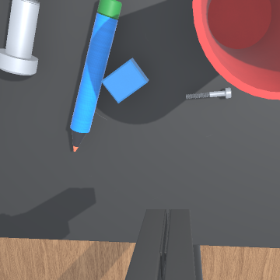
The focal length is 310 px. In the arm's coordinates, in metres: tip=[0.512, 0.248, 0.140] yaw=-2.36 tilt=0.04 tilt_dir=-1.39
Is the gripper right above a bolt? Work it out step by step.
Bolt: pixel (211, 94)
Where the gripper would land: (173, 141)
Error right in the image ≈ 0.028 m
Error up in the image ≈ 0.038 m
Image right, in the arm's axes = (cos(yaw), sin(yaw)) = (cos(-2.36), sin(-2.36)) = (-0.710, -0.704)
Image up, in the arm's axes = (-sin(yaw), cos(yaw)) = (0.704, -0.710)
Move = error right × image right + error up × image up = 0.028 × (-0.710, -0.704) + 0.038 × (0.704, -0.710) = (0.007, -0.047) m
Goal = tip + move = (0.512, 0.248) + (0.007, -0.047) = (0.519, 0.201) m
Distance to move = √(0.007² + (-0.047)²) = 0.048 m
Lined up (within 0.02 m)? 0.048 ≥ 0.02, so no
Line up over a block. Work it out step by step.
Block: pixel (125, 80)
Where the gripper would land: (173, 141)
Error right in the image ≈ -0.033 m
Error up in the image ≈ 0.051 m
Image right, in the arm's axes = (cos(yaw), sin(yaw)) = (cos(-2.36), sin(-2.36)) = (-0.710, -0.704)
Image up, in the arm's axes = (-sin(yaw), cos(yaw)) = (0.704, -0.710)
Move = error right × image right + error up × image up = -0.033 × (-0.710, -0.704) + 0.051 × (0.704, -0.710) = (0.059, -0.013) m
Goal = tip + move = (0.512, 0.248) + (0.059, -0.013) = (0.571, 0.235) m
Distance to move = √(0.059² + (-0.013)²) = 0.060 m
Lined up before moving (within 0.02 m)? 0.060 ≥ 0.02, so no
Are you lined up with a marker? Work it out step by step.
Marker: pixel (94, 68)
Where the gripper would land: (173, 141)
Error right in the image ≈ -0.053 m
Error up in the image ≈ 0.058 m
Image right, in the arm's axes = (cos(yaw), sin(yaw)) = (cos(-2.36), sin(-2.36)) = (-0.710, -0.704)
Image up, in the arm's axes = (-sin(yaw), cos(yaw)) = (0.704, -0.710)
Move = error right × image right + error up × image up = -0.053 × (-0.710, -0.704) + 0.058 × (0.704, -0.710) = (0.078, -0.004) m
Goal = tip + move = (0.512, 0.248) + (0.078, -0.004) = (0.590, 0.244) m
Distance to move = √(0.078² + (-0.004)²) = 0.078 m
Lined up (within 0.02 m)? 0.078 ≥ 0.02, so no
